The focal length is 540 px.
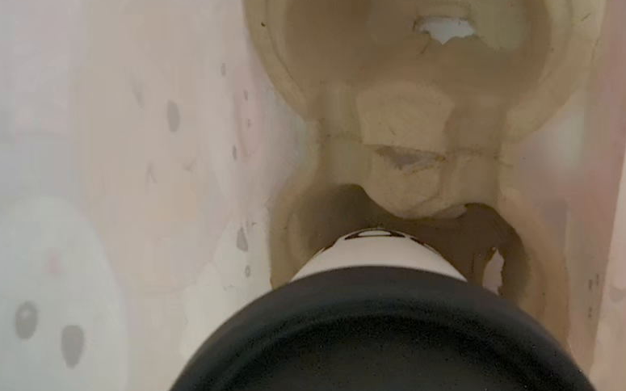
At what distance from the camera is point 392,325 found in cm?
8.3

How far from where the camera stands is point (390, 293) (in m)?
0.083

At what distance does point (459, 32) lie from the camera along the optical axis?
18.0cm

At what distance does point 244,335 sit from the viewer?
0.286 feet

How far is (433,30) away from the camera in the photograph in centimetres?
18.2

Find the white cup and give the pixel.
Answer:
(382, 253)
